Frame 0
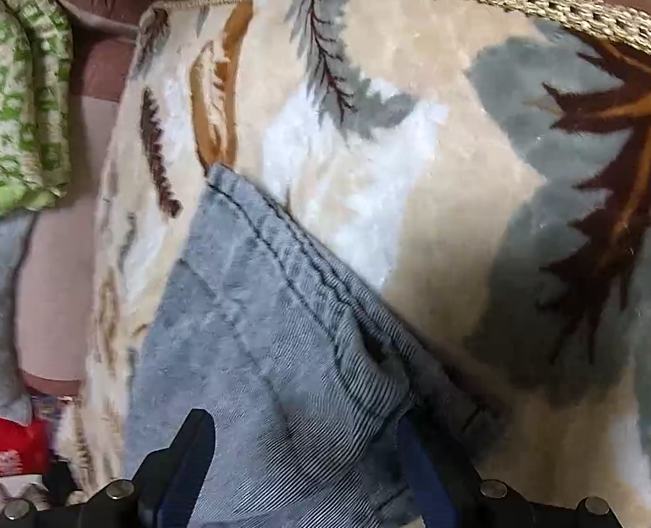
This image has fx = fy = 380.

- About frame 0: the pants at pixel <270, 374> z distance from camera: 17.1 cm
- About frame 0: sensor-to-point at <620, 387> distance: 7.9 cm
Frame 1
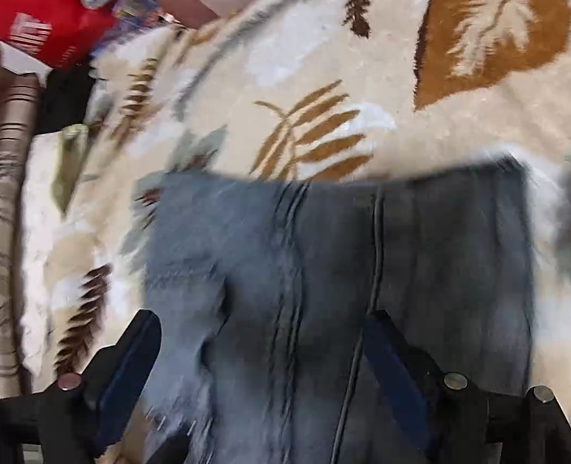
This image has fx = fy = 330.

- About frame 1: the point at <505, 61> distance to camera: 15.4 cm
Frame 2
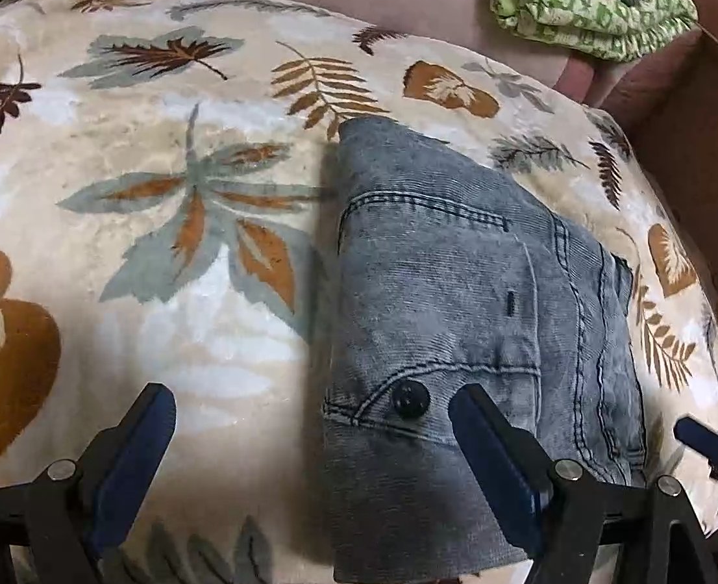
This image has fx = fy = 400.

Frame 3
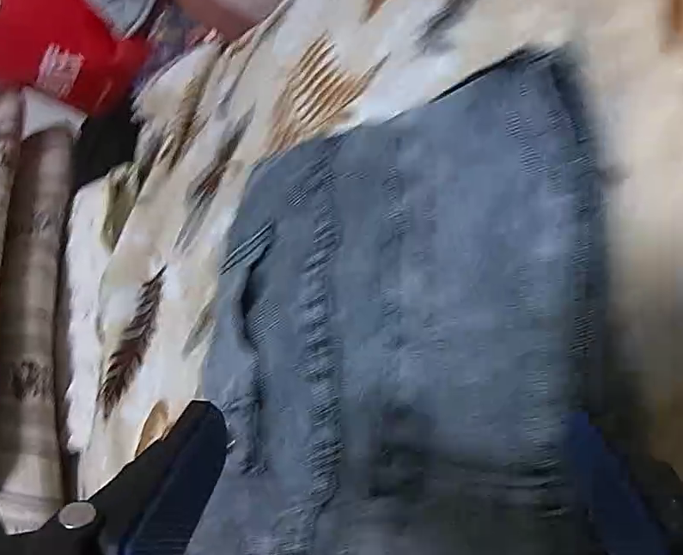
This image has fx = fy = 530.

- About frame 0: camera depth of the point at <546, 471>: 8.9 cm
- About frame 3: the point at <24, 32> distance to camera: 68.4 cm
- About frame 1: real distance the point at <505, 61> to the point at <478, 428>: 20.1 cm
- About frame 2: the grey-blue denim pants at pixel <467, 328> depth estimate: 16.2 cm
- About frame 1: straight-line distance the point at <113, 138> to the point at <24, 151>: 27.4 cm
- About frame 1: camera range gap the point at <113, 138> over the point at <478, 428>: 35.0 cm
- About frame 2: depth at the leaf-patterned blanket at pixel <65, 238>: 16.2 cm
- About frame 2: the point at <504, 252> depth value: 19.0 cm
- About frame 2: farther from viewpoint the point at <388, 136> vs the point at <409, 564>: the point at <388, 136>
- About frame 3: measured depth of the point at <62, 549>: 6.6 cm
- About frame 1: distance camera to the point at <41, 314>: 41.9 cm
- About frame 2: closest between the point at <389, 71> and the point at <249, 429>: the point at <249, 429>
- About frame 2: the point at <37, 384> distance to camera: 12.3 cm
